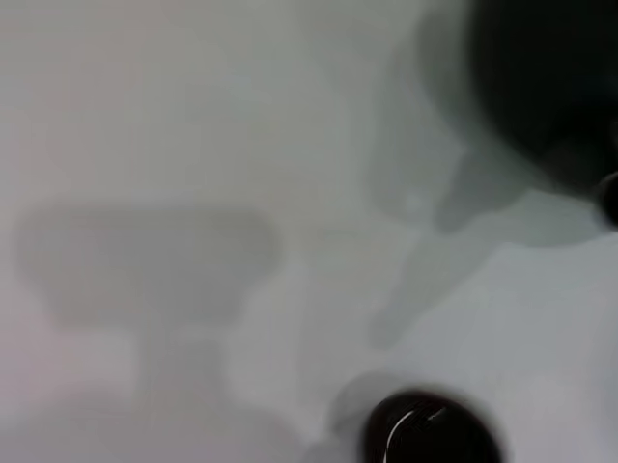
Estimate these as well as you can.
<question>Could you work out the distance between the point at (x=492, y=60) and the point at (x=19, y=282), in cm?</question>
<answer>21.8 centimeters</answer>
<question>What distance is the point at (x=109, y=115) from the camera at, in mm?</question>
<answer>250 millimeters</answer>
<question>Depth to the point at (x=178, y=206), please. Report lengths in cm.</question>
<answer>24.3 centimeters</answer>
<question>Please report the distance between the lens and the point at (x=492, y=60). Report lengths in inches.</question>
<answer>10.4 inches</answer>
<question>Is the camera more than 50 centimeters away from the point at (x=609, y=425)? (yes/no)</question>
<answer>no</answer>
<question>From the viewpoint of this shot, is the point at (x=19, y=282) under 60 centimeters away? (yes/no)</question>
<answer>yes</answer>
